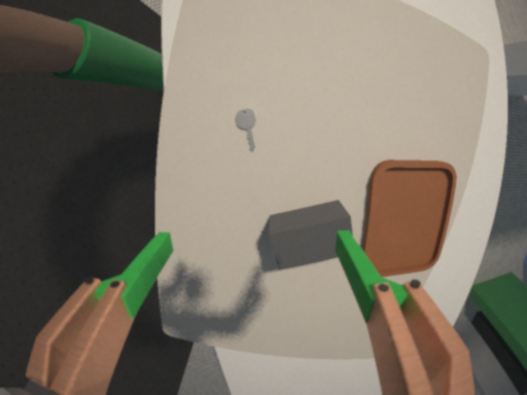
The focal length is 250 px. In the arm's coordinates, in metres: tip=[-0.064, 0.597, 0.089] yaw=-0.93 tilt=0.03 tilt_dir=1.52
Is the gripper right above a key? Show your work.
Key: at (247, 123)
Going straight down, the gripper lands at: (263, 175)
Gap right in the picture ≈ -0.017 m
Gap up in the picture ≈ 0.061 m
Picture right, in the arm's axes = (cos(yaw), sin(yaw)) = (cos(-0.93), sin(-0.93)) = (0.598, -0.802)
Picture up, in the arm's axes = (-sin(yaw), cos(yaw)) = (0.802, 0.598)
Move = gap right * picture right + gap up * picture up = -0.017 * (0.598, -0.802) + 0.061 * (0.802, 0.598) = (0.039, 0.050) m
New position = tip + move = (-0.064, 0.597) + (0.039, 0.050) = (-0.025, 0.647) m
Distance to move = sqrt(0.039^2 + 0.050^2) = 0.063 m
Lined up (within 0.02 m)? 0.063 >= 0.02, so no
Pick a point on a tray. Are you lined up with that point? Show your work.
Tray: at (408, 214)
Going straight down, the gripper lands at: (263, 175)
Gap right in the picture ≈ 0.195 m
Gap up in the picture ≈ -0.052 m
Picture right, in the arm's axes = (cos(yaw), sin(yaw)) = (cos(-0.93), sin(-0.93)) = (0.598, -0.802)
Picture up, in the arm's axes = (-sin(yaw), cos(yaw)) = (0.802, 0.598)
Move = gap right * picture right + gap up * picture up = 0.195 * (0.598, -0.802) + (-0.052) * (0.802, 0.598) = (0.075, -0.187) m
New position = tip + move = (-0.064, 0.597) + (0.075, -0.187) = (0.011, 0.410) m
Distance to move = sqrt(0.075^2 + (-0.187)^2) = 0.201 m
Lined up (within 0.02 m)? 0.201 >= 0.02, so no
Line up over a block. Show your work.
Block: at (308, 234)
Going straight down, the gripper lands at: (263, 175)
Gap right in the picture ≈ 0.048 m
Gap up in the picture ≈ -0.049 m
Picture right, in the arm's axes = (cos(yaw), sin(yaw)) = (cos(-0.93), sin(-0.93)) = (0.598, -0.802)
Picture up, in the arm's axes = (-sin(yaw), cos(yaw)) = (0.802, 0.598)
Move = gap right * picture right + gap up * picture up = 0.048 * (0.598, -0.802) + (-0.049) * (0.802, 0.598) = (-0.011, -0.068) m
New position = tip + move = (-0.064, 0.597) + (-0.011, -0.068) = (-0.075, 0.529) m
Distance to move = sqrt((-0.011)^2 + (-0.068)^2) = 0.069 m
Lined up already (within 0.02 m)? 0.069 >= 0.02, so no
